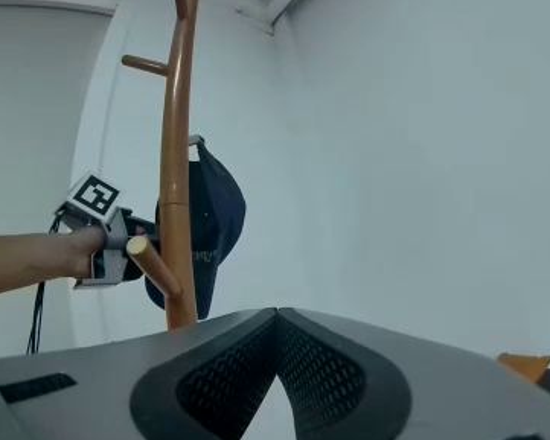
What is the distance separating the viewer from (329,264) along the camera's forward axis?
111.1 centimetres

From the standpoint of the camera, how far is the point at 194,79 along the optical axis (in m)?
0.98

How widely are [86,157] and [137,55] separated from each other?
1.813 ft

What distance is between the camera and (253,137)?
1.14m

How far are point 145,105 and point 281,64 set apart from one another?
990 millimetres

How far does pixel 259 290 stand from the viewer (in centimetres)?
100.6

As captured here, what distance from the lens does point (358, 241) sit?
1.01 meters

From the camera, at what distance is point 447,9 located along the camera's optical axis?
0.57 m

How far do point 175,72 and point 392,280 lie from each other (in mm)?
995

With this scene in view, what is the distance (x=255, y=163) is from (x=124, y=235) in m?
0.88

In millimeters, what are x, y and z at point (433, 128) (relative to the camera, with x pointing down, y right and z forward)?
(-340, 613, 729)

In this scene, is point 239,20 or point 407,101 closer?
point 407,101

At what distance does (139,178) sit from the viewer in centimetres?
79.4

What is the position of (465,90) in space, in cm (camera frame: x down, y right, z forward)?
(-45.8, 70.3, 60.6)

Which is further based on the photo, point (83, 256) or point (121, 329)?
point (121, 329)

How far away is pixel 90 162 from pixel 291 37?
4.858ft

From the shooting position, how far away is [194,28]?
0.924ft

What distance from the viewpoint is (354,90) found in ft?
3.27

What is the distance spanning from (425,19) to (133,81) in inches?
52.13

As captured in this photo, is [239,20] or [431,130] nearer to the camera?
[431,130]

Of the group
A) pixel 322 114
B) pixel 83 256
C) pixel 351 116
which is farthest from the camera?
pixel 322 114

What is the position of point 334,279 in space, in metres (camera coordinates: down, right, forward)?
(0.295, 0.287, 1.104)

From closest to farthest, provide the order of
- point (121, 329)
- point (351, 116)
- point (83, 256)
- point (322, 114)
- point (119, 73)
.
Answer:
point (83, 256) → point (121, 329) → point (119, 73) → point (351, 116) → point (322, 114)
